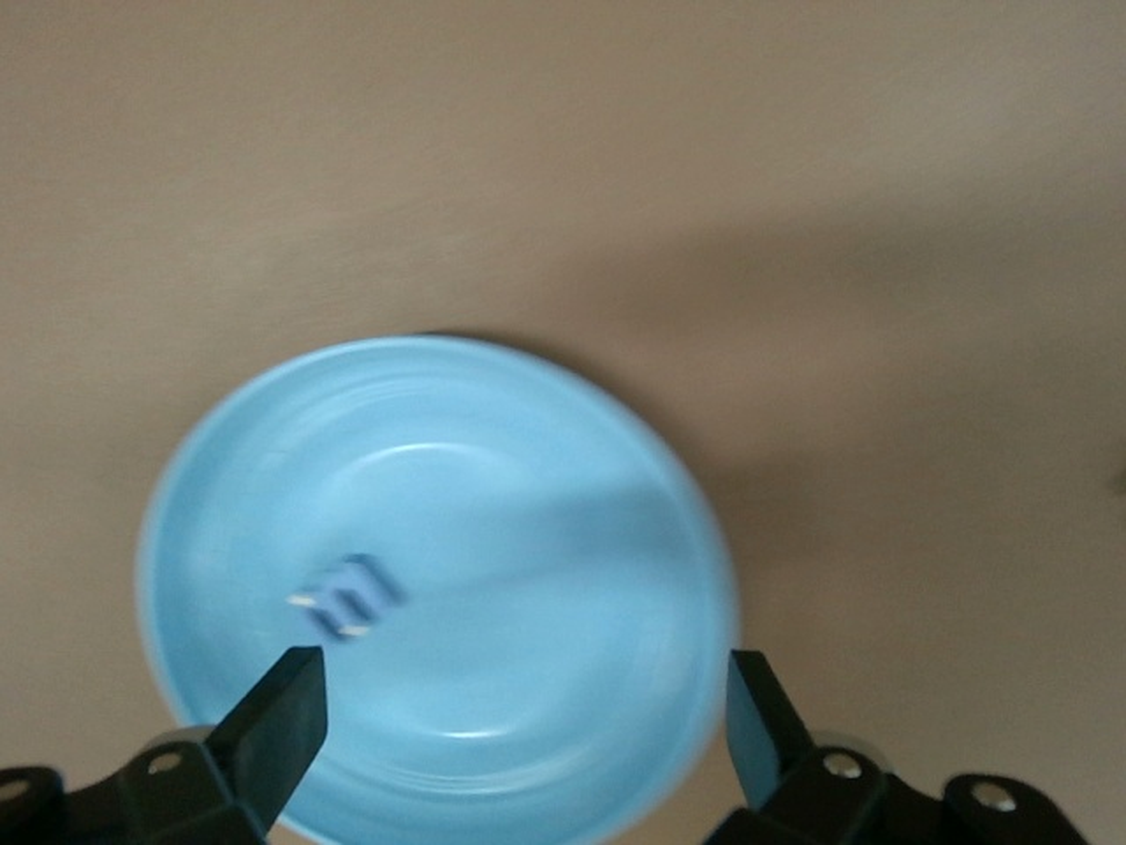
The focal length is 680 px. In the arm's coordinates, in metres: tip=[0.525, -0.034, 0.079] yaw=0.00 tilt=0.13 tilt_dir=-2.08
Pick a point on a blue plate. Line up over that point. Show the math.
Blue plate: at (581, 527)
Where the gripper would land: (553, 560)
Offset right in the image ≈ 0.010 m
Offset up in the image ≈ 0.013 m
Image right, in the arm's axes = (cos(yaw), sin(yaw)) = (cos(0.00), sin(0.00)) = (1.000, 0.000)
Image up, in the arm's axes = (-sin(yaw), cos(yaw)) = (0.000, 1.000)
Move = offset right × image right + offset up × image up = 0.010 × (1.000, 0.000) + 0.013 × (0.000, 1.000) = (0.010, 0.013) m
Goal = tip + move = (0.525, -0.034) + (0.010, 0.013) = (0.535, -0.021) m
Distance to move = √(0.010² + 0.013²) = 0.016 m
Already lined up (within 0.02 m)? 0.016 < 0.02, so yes
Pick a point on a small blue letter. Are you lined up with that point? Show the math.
Small blue letter: at (352, 597)
Where the gripper would land: (553, 560)
Offset right in the image ≈ -0.072 m
Offset up in the image ≈ -0.011 m
Image right, in the arm's axes = (cos(yaw), sin(yaw)) = (cos(0.00), sin(0.00)) = (1.000, 0.000)
Image up, in the arm's axes = (-sin(yaw), cos(yaw)) = (0.000, 1.000)
Move = offset right × image right + offset up × image up = -0.072 × (1.000, 0.000) + (-0.011) × (0.000, 1.000) = (-0.072, -0.011) m
Goal = tip + move = (0.525, -0.034) + (-0.072, -0.011) = (0.453, -0.045) m
Distance to move = √((-0.072)² + (-0.011)²) = 0.073 m
Lined up (within 0.02 m)? 0.073 ≥ 0.02, so no
